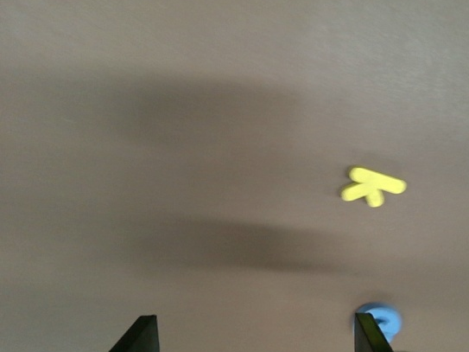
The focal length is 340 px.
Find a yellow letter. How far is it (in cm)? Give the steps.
Pixel: (372, 186)
Opposite edges: (368, 205), (379, 172)
Apparent span = √((379 - 368)² + (205 - 172)²) = 35 px
True span ≈ 2.1 cm
Depth = focal length × true span / apparent span = 340 × 2.1 / 35 = 20.4 cm
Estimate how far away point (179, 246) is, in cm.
22.7
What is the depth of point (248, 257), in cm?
22.8
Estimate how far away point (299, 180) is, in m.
0.210
